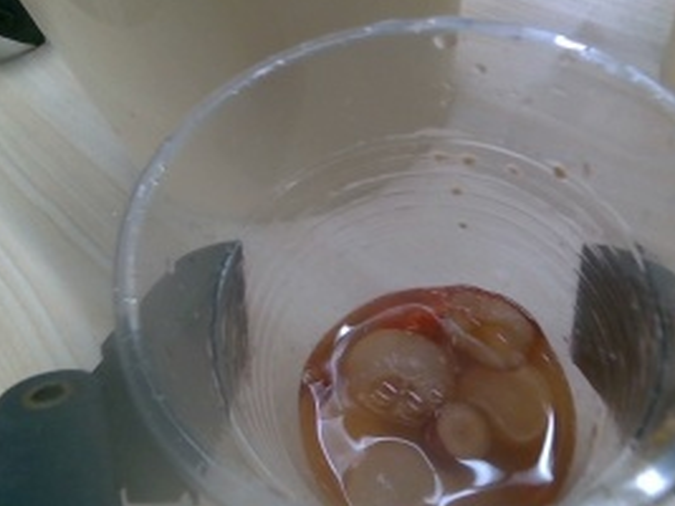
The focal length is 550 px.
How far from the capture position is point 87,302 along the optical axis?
203 millimetres

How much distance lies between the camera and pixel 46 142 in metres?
0.266

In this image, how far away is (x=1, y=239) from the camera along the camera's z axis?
232mm

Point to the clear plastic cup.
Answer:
(448, 284)

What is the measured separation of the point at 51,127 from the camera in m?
0.271

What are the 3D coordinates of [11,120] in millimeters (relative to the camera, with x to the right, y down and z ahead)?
(-163, -67, 281)

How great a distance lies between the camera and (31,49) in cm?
31.4

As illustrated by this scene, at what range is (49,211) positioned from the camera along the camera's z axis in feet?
0.777

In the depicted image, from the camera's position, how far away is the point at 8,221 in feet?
0.782

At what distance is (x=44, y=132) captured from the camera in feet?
0.886
